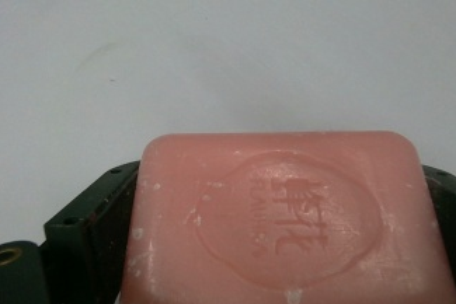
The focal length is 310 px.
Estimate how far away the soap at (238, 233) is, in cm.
7.2
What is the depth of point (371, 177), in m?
0.07
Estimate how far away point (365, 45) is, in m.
0.14
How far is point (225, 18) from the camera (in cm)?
14.7
